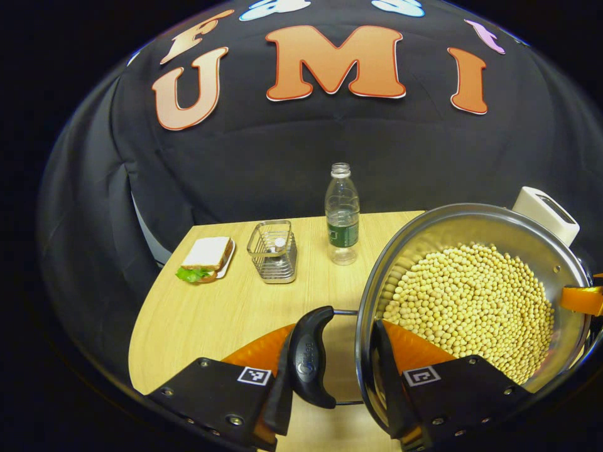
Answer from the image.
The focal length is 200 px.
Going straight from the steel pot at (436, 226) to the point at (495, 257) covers 4.5 inches.
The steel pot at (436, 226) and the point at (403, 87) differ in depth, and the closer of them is the steel pot at (436, 226).
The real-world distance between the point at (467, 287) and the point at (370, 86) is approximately 21.9 inches.
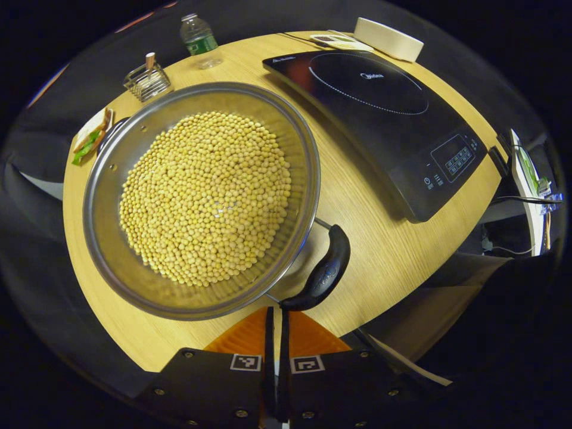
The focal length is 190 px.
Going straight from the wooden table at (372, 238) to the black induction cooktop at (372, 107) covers 6.4 inches.
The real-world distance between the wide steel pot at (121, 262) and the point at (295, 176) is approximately 8.3 inches.
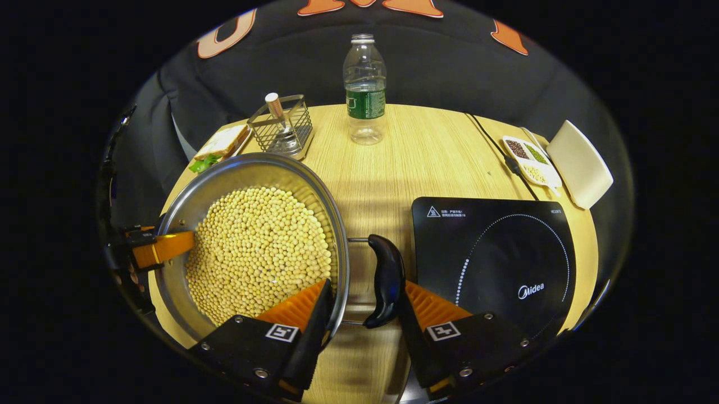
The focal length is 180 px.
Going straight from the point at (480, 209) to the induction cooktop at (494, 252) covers 2.2 inches.
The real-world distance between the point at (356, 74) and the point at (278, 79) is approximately 12.9 inches.
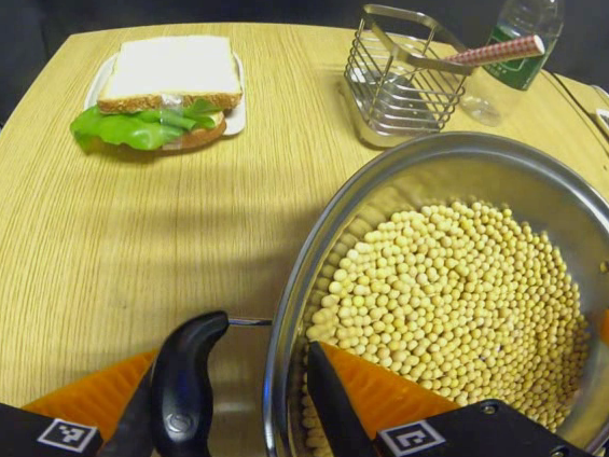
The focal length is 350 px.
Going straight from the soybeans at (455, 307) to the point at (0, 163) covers 13.9 inches.
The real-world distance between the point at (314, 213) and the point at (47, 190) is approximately 7.4 inches.
